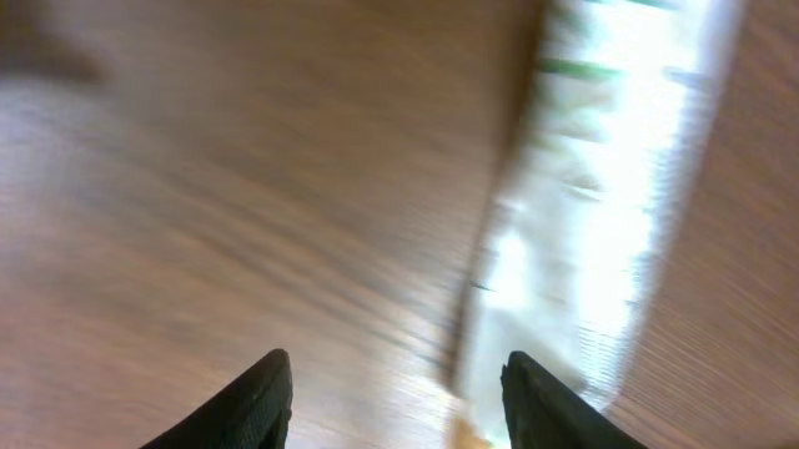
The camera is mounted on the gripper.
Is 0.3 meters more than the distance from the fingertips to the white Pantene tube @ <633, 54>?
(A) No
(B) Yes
(B)
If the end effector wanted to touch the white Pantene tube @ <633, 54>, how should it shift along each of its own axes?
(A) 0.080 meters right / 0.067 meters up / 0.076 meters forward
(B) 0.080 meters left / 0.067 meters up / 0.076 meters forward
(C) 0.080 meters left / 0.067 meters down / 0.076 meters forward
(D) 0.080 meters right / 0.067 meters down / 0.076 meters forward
(A)
